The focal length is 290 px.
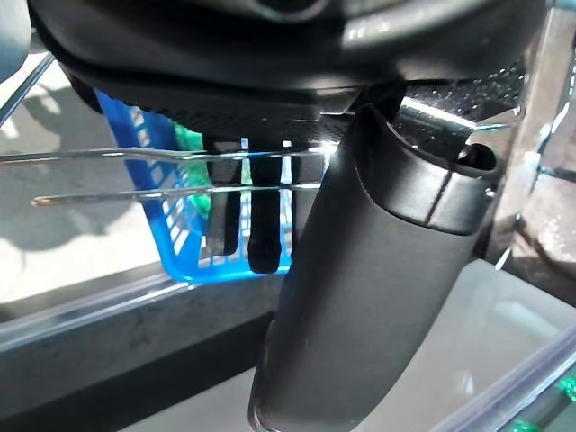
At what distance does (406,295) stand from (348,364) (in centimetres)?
2.3

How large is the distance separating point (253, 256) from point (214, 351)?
0.516m

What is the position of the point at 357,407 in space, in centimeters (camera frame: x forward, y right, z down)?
(7.7, 1.6, 5.2)

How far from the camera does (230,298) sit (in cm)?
54.1

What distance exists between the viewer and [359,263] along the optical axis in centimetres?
6.3

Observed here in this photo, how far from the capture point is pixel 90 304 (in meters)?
0.473

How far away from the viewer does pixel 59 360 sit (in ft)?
1.476

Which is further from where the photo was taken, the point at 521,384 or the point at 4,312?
the point at 4,312

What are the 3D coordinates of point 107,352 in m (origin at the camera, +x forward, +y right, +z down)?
(0.478, -0.309, 0.231)

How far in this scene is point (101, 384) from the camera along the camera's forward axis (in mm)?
494

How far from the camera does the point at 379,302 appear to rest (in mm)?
66

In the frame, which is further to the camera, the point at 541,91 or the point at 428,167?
the point at 541,91

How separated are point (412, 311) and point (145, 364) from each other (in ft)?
1.942

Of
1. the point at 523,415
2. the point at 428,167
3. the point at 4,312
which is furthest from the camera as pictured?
the point at 4,312

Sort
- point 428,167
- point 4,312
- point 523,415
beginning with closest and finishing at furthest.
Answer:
point 428,167
point 523,415
point 4,312

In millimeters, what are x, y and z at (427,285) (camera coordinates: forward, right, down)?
(65, 30, 17)

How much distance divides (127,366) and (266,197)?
53.2 centimetres

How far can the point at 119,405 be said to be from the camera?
521mm

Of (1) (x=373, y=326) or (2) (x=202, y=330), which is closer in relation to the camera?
(1) (x=373, y=326)

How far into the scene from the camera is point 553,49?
61.6cm

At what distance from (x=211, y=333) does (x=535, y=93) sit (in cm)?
87.3

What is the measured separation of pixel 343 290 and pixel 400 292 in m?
0.013

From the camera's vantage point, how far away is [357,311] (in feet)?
0.219
